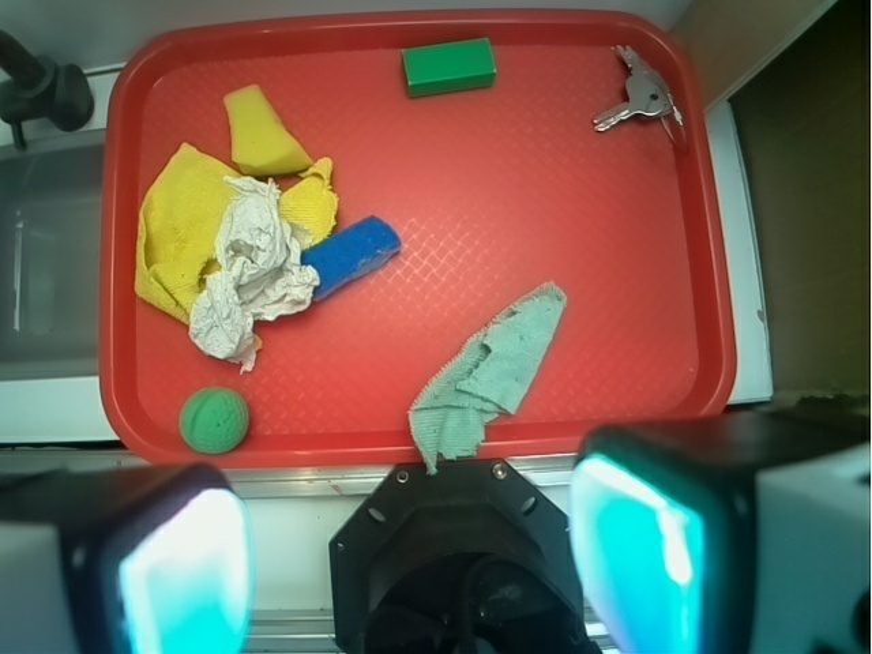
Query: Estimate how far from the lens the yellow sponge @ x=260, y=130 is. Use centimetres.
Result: 29.6 centimetres
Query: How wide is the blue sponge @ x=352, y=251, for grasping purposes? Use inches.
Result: 1.3 inches
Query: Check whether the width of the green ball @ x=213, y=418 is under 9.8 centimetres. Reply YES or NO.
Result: YES
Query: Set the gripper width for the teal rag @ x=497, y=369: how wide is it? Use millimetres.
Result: 52 millimetres
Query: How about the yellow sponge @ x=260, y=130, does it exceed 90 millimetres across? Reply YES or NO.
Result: NO
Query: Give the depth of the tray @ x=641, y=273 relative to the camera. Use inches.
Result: 12.4 inches
